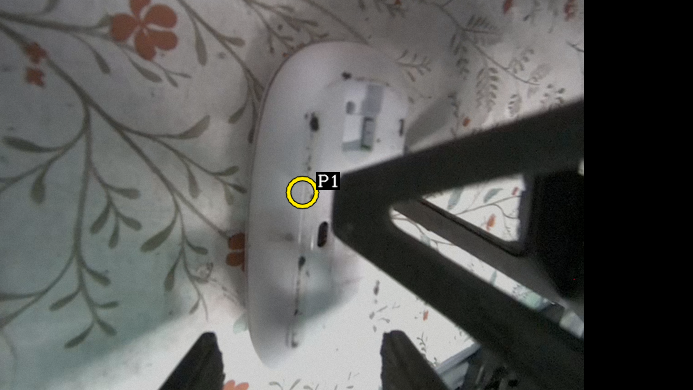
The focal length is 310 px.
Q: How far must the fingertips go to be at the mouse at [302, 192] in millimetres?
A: I'd put it at 44 mm.
